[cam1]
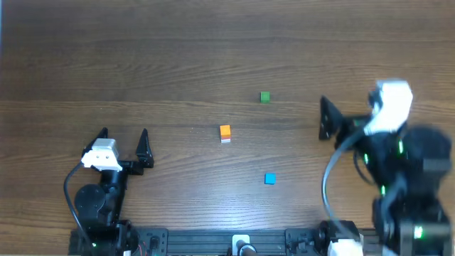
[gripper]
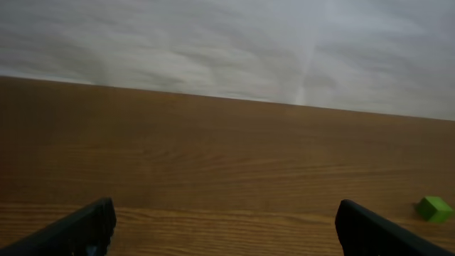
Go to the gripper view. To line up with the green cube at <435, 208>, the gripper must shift right.
